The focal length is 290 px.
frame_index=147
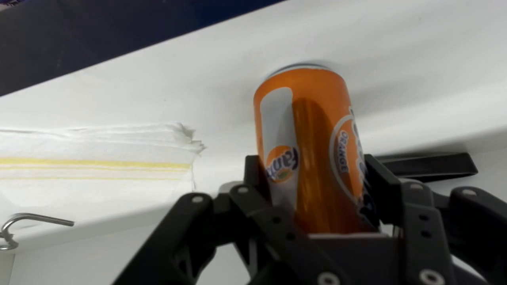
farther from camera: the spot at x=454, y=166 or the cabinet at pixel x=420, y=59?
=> the spot at x=454, y=166
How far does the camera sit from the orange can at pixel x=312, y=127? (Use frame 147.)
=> approx. 14.0 centimeters
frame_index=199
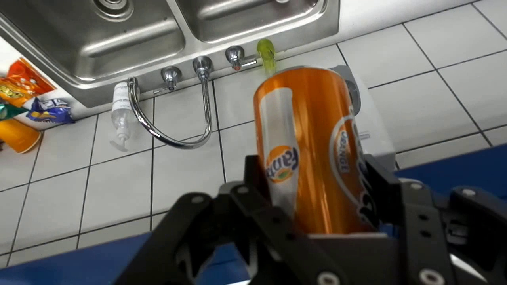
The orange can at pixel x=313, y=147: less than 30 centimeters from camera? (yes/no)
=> yes
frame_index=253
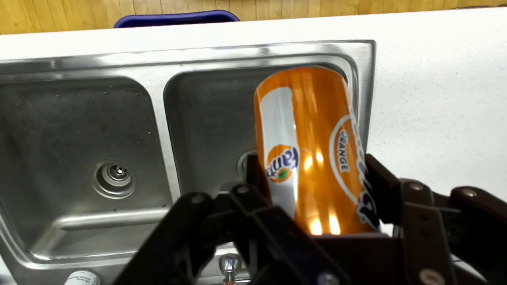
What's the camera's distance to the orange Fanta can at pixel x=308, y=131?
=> approx. 13.8 centimeters
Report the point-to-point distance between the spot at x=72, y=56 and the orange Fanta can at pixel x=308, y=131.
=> approx. 52.6 centimeters
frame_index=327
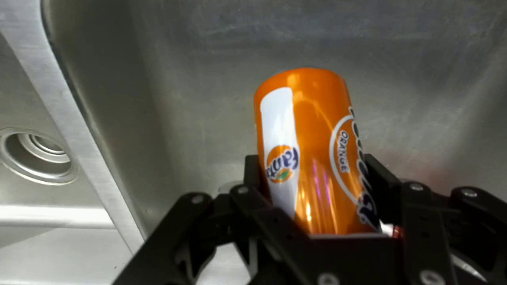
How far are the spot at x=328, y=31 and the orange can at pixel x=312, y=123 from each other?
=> approx. 16.7 centimeters
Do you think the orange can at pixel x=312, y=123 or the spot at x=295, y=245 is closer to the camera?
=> the spot at x=295, y=245
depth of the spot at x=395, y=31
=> approx. 26.9 centimeters
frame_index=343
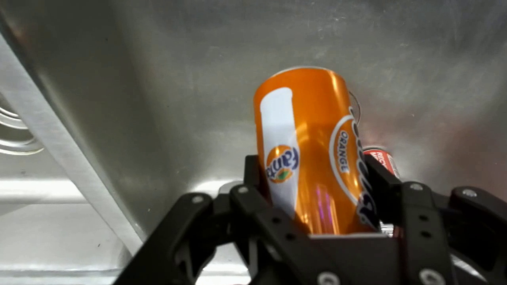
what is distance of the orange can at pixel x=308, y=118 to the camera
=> approx. 14.1 centimeters
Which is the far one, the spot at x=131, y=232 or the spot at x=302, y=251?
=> the spot at x=131, y=232
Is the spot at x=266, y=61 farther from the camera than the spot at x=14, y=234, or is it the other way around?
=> the spot at x=14, y=234
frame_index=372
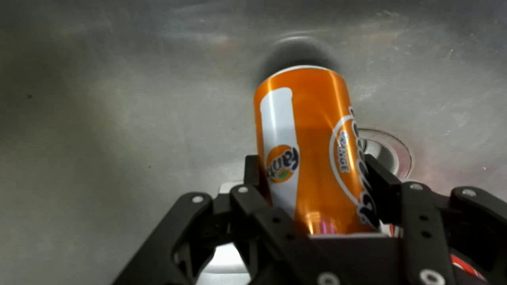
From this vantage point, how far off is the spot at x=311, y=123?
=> approx. 14.1 centimeters
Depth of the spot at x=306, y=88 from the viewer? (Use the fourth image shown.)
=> approx. 14.7 centimeters
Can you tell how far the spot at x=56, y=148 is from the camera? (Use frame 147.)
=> approx. 19.5 centimeters
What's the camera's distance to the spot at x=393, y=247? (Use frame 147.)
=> approx. 9.0 centimeters
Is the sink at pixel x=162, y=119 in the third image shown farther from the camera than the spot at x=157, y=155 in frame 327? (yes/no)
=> yes
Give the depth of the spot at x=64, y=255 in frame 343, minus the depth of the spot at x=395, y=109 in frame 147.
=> 14.6 centimeters
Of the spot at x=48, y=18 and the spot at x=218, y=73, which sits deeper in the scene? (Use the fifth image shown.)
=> the spot at x=218, y=73
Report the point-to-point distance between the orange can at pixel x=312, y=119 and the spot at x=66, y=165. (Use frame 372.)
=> approx. 12.6 centimeters
